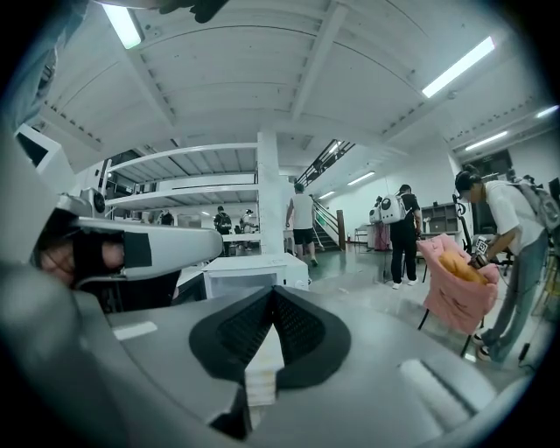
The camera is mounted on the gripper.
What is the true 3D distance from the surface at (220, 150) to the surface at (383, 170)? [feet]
13.6 ft
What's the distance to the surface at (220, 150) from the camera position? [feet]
3.5 ft
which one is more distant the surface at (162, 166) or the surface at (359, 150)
the surface at (359, 150)
